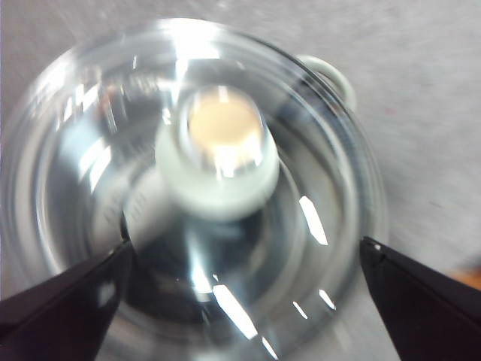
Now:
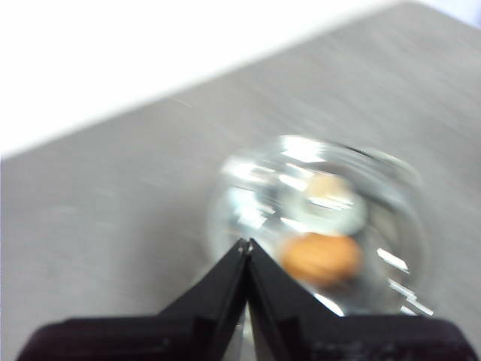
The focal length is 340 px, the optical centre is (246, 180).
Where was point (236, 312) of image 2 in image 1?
on the gripper
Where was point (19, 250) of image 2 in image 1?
out of view
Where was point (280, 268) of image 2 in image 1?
on the gripper
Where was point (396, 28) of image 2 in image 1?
out of view
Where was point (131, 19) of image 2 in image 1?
out of view
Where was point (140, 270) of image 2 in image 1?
out of view
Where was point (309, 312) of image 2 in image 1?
on the gripper
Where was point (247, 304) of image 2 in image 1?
on the gripper
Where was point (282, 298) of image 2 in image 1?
on the gripper
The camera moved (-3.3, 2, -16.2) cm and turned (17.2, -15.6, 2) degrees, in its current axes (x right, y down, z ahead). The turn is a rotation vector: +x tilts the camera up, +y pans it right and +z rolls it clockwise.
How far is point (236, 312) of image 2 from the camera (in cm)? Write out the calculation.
Same point in image 1: it moves with the camera, so can't triangulate
Depth by eye ≈ 10.3 cm
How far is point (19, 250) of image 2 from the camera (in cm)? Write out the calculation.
Same point in image 1: out of view, so can't triangulate
Depth by eye ≈ 53.3 cm
